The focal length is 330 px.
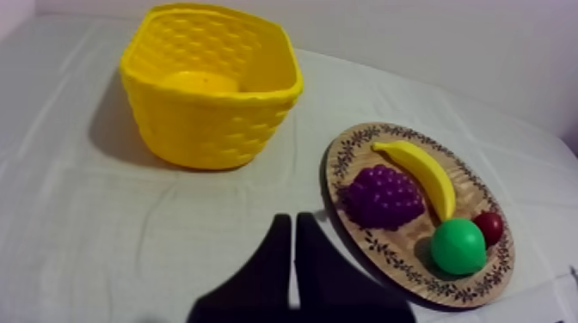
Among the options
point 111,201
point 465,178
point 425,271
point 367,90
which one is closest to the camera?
point 111,201

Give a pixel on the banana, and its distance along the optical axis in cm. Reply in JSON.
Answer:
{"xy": [421, 174], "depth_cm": 46.0}

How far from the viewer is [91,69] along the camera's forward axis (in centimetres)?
44.1

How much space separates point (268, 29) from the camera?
449 millimetres

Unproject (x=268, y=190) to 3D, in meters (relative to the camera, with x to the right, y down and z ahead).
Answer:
(-0.022, 0.030, 0.381)

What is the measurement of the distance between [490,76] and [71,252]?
0.986m

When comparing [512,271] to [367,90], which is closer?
[512,271]

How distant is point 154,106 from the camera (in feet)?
0.948

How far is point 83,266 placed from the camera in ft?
0.800

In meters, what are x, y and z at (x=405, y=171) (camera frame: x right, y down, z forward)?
(0.176, 0.011, 0.478)

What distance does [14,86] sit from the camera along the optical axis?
36.2cm

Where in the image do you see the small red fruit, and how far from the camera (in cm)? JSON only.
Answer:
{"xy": [490, 227], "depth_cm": 38.5}

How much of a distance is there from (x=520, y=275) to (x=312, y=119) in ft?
1.345

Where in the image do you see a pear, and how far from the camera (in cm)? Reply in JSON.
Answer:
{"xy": [458, 246], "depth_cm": 32.8}

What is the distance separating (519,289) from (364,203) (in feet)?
0.941

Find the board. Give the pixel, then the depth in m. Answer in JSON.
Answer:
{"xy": [348, 150], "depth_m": 0.463}

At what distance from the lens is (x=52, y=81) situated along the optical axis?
0.398 meters

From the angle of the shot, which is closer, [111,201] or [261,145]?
[111,201]

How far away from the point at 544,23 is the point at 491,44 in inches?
8.39

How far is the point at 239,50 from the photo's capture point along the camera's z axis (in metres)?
0.479

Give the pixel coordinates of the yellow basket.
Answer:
(211, 86)

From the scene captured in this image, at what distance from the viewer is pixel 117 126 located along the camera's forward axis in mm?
378
